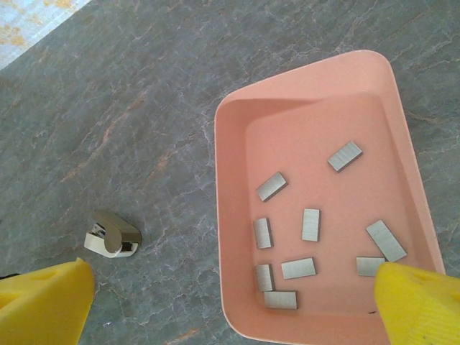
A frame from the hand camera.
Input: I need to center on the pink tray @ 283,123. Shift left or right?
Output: right
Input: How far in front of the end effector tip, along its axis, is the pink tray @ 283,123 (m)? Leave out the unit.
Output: 0.172
